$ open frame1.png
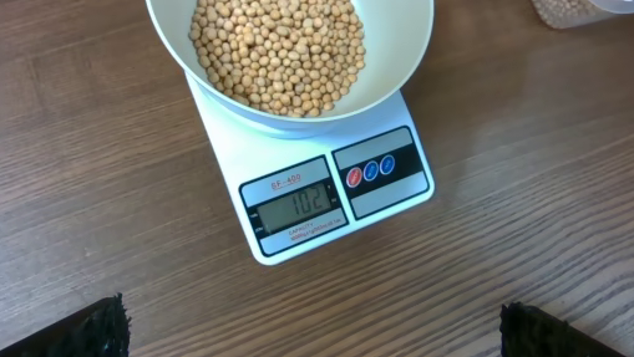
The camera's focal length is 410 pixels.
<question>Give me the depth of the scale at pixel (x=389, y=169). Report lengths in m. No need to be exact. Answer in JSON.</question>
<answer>{"value_m": 0.31}</answer>
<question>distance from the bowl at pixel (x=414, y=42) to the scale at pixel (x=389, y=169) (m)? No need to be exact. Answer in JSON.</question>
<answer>{"value_m": 0.10}</answer>
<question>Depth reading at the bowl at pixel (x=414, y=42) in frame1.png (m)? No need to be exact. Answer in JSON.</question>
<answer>{"value_m": 0.25}</answer>
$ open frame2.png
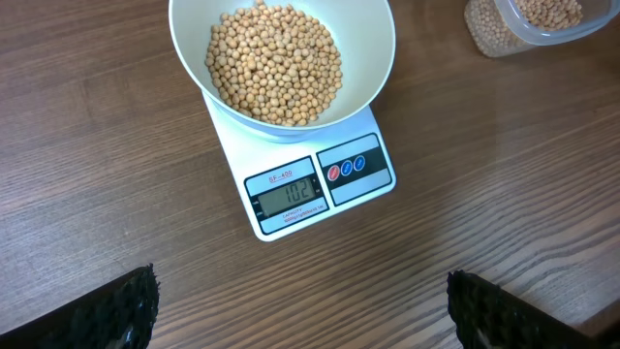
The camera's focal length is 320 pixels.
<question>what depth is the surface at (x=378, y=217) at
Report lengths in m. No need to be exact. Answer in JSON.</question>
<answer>{"value_m": 0.33}</answer>
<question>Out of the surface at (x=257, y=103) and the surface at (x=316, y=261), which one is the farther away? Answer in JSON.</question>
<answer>{"value": "surface at (x=316, y=261)"}</answer>
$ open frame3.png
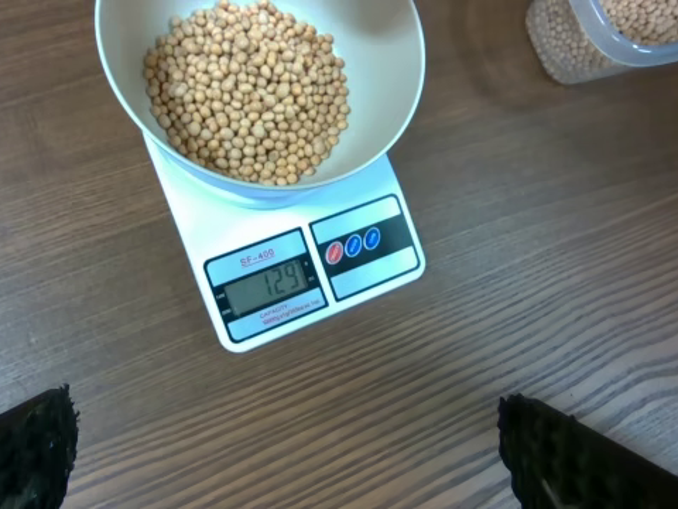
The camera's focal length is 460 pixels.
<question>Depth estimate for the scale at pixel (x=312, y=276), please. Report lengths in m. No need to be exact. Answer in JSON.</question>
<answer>{"value_m": 0.30}</answer>
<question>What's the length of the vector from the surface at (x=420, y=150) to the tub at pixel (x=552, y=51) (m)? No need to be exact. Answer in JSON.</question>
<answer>{"value_m": 0.14}</answer>
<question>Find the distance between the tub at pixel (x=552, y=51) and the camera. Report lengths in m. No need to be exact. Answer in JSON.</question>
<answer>{"value_m": 0.39}</answer>
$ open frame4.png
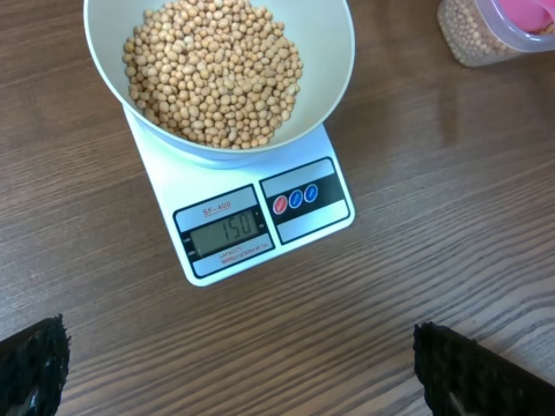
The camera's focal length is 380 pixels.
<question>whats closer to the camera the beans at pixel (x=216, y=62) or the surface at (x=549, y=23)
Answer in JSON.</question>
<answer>{"value": "beans at pixel (x=216, y=62)"}</answer>
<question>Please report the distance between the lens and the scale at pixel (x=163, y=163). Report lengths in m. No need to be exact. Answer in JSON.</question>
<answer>{"value_m": 0.28}</answer>
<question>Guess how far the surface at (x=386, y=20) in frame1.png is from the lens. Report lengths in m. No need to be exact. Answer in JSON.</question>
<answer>{"value_m": 0.28}</answer>
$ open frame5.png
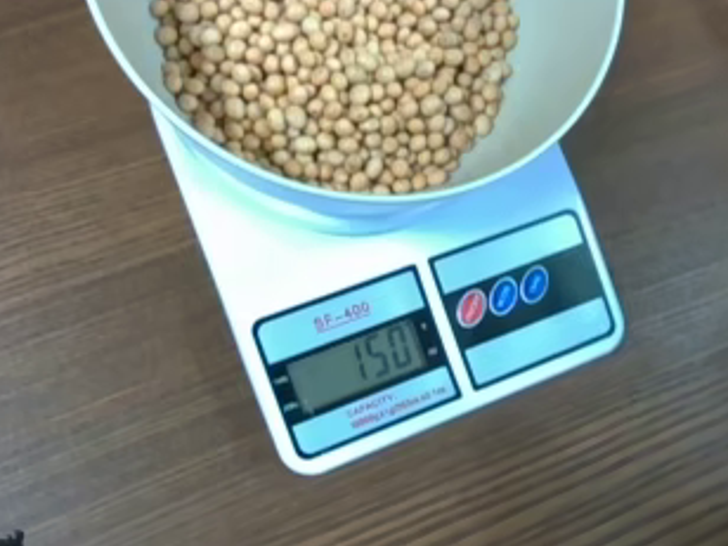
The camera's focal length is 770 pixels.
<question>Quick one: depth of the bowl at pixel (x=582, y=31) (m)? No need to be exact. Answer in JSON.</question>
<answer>{"value_m": 0.26}</answer>
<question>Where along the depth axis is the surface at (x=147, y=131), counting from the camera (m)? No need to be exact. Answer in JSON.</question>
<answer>{"value_m": 0.32}</answer>
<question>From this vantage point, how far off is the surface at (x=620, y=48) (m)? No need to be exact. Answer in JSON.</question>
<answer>{"value_m": 0.36}</answer>
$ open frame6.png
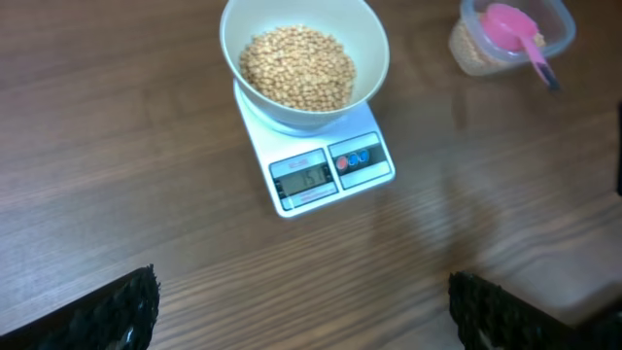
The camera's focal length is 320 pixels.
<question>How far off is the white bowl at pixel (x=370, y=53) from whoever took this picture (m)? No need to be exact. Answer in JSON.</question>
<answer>{"value_m": 0.35}</answer>
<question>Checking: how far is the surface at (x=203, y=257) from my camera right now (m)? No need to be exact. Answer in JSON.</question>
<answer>{"value_m": 0.33}</answer>
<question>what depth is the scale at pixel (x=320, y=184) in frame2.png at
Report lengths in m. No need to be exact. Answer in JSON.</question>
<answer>{"value_m": 0.30}</answer>
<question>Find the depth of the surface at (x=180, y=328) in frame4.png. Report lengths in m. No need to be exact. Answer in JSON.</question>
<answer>{"value_m": 0.29}</answer>
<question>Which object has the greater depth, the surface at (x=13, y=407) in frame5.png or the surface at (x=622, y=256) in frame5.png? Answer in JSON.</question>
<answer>{"value": "surface at (x=622, y=256) in frame5.png"}</answer>
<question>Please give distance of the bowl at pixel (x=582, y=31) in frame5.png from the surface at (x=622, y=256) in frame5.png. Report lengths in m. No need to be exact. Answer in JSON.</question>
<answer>{"value_m": 0.12}</answer>
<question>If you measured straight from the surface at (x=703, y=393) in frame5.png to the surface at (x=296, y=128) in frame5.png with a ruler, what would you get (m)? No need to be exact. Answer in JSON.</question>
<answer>{"value_m": 0.21}</answer>
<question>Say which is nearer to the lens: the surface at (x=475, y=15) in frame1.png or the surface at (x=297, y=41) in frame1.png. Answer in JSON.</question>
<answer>{"value": "surface at (x=297, y=41) in frame1.png"}</answer>
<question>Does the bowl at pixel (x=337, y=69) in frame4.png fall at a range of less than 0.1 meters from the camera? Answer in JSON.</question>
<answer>{"value": false}</answer>
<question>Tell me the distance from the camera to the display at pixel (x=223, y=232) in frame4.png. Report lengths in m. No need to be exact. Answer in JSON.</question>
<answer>{"value_m": 0.29}</answer>
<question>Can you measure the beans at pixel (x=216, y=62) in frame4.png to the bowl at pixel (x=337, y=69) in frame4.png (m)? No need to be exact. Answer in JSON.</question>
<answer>{"value_m": 0.09}</answer>
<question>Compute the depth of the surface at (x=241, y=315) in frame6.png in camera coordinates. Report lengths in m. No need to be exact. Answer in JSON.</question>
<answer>{"value_m": 0.32}</answer>
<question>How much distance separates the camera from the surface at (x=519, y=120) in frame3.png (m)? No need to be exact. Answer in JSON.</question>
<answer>{"value_m": 0.39}</answer>
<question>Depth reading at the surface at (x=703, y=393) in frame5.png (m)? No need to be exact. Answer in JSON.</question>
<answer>{"value_m": 0.33}</answer>
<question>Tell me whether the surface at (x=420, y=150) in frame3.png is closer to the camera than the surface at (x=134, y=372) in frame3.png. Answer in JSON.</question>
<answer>{"value": false}</answer>
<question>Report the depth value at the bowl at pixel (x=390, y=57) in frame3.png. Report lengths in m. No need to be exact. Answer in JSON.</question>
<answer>{"value_m": 0.27}</answer>
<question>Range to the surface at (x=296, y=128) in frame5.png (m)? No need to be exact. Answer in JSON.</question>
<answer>{"value_m": 0.27}</answer>
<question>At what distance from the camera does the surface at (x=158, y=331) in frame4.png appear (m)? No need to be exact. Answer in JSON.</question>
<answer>{"value_m": 0.28}</answer>
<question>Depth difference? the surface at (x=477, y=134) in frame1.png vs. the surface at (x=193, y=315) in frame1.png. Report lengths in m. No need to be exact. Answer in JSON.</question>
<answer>{"value_m": 0.07}</answer>
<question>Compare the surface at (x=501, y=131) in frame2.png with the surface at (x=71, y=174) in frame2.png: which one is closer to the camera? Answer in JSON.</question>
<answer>{"value": "surface at (x=71, y=174) in frame2.png"}</answer>
